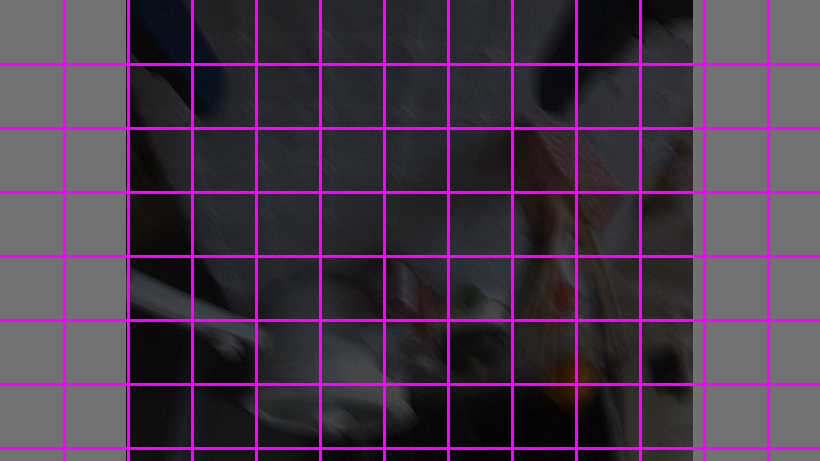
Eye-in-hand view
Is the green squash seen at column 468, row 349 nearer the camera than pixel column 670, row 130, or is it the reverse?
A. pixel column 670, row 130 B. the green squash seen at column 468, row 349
A. pixel column 670, row 130

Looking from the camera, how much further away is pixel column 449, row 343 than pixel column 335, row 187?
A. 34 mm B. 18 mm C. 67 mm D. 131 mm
D. 131 mm

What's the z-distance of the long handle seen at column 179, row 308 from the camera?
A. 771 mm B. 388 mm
B. 388 mm

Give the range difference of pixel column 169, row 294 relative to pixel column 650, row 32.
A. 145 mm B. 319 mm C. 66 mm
B. 319 mm

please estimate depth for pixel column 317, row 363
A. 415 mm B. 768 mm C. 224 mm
A. 415 mm

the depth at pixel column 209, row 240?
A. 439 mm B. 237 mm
A. 439 mm

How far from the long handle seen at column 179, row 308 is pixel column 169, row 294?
20 mm.

